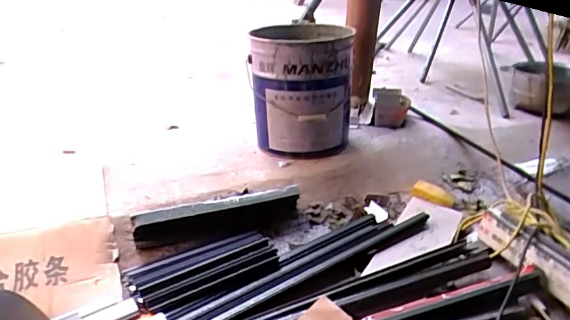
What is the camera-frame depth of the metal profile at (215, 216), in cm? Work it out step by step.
Opposite edges: (132, 233), (296, 204)
True size across the line of sight ≈ 36.7 cm
Size in the image = sqrt((296 - 132)^2 + (233 - 204)^2) = 167 px
Focal length ≈ 470 px
Depth = focal length * true size / size in the image = 470 * 36.7 / 167 = 103.3 cm
